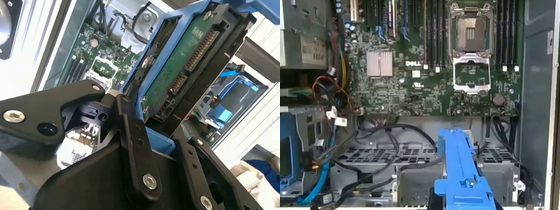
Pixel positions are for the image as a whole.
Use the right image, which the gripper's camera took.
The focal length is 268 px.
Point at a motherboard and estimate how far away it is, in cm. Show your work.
Pixel: (440, 38)
Endpoints: (345, 33), (522, 33)
Span in pixels = 522 - 345 = 177 px
True span: about 31.0 cm
Distance = focal length * true span / span in pixels = 268 * 31.0 / 177 = 46.9 cm
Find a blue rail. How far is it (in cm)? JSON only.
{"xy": [464, 187], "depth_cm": 13.0}
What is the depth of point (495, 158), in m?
0.453
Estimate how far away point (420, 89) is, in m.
0.484
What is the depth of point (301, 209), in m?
0.351
